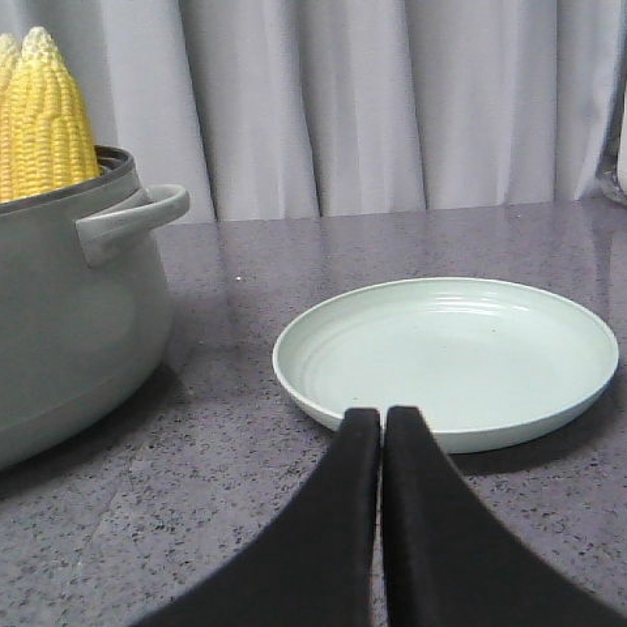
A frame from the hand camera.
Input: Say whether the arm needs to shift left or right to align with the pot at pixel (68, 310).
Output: Left, as far as I can tell.
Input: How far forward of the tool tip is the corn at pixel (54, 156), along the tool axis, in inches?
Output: Still 11.0 in.
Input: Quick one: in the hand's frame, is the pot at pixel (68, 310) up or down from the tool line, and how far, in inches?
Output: Go 1.9 in down.
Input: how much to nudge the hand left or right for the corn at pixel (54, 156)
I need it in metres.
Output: Maybe 0.183 m left.
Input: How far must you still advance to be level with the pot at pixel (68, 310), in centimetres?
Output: Close to 19.1 cm.
